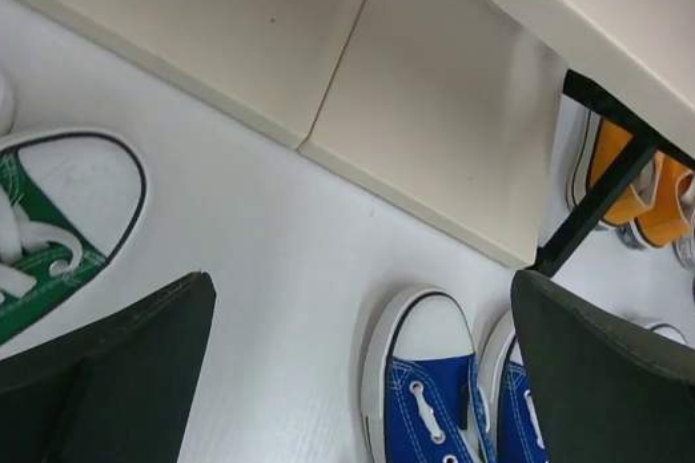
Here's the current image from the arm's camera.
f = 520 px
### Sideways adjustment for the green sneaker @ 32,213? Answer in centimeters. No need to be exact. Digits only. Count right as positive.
-17

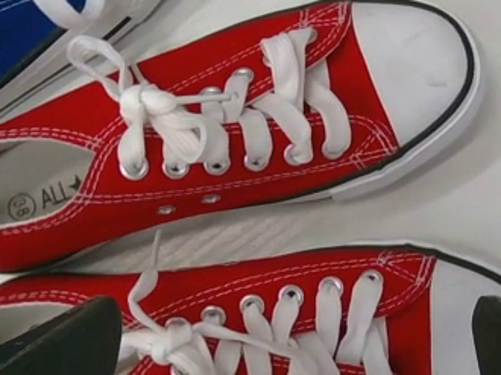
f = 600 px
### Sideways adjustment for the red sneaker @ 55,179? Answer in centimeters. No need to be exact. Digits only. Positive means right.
-11

